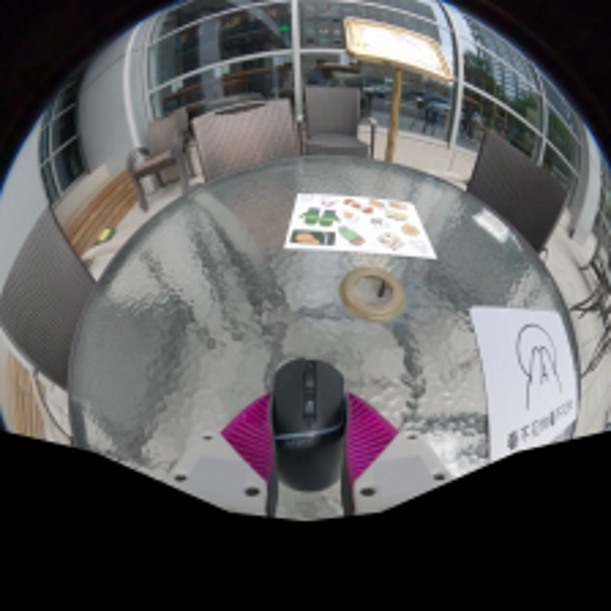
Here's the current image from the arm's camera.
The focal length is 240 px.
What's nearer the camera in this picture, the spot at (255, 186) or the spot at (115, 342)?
spot at (115, 342)

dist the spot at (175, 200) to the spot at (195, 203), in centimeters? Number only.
7.1

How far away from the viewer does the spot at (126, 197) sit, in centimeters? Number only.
197.5

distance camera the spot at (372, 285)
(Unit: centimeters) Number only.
27.6

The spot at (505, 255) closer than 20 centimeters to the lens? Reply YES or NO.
NO

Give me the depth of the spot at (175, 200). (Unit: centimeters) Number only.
44.2

